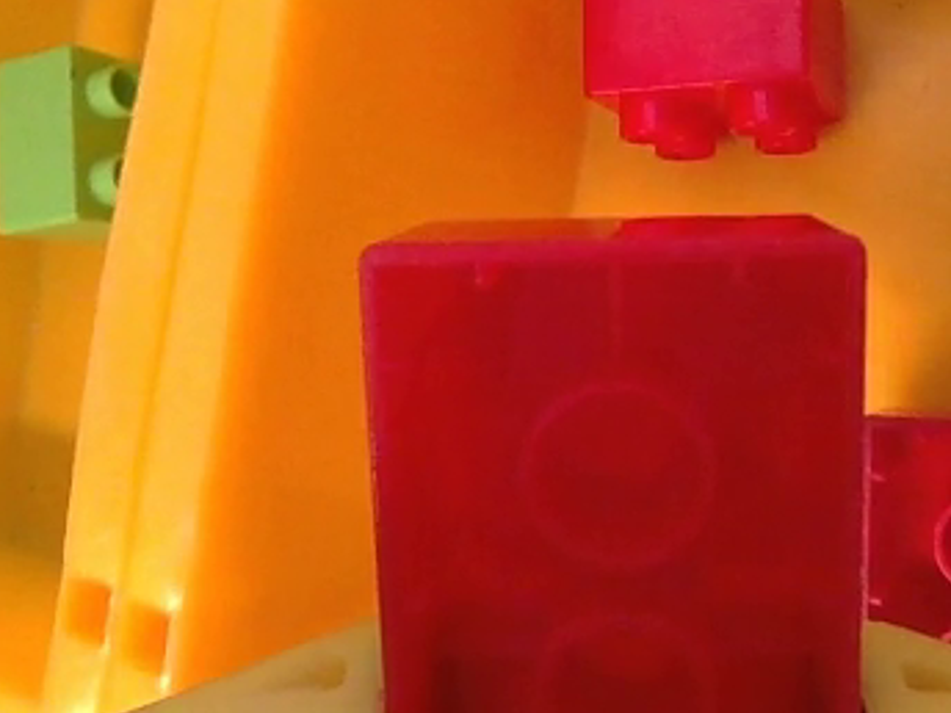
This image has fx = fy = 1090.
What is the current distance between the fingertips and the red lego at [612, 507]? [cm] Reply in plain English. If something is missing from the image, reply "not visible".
About 2.8 centimetres from the red lego at [612, 507].
